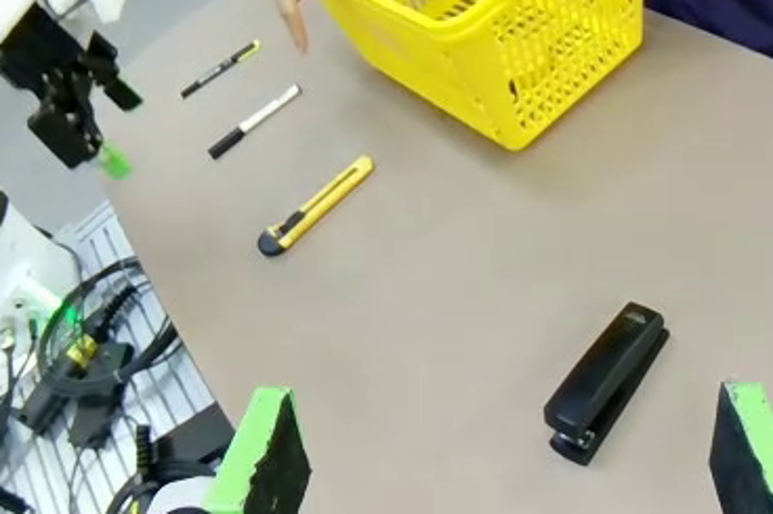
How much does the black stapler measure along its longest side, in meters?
0.120

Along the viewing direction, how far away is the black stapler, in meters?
0.503

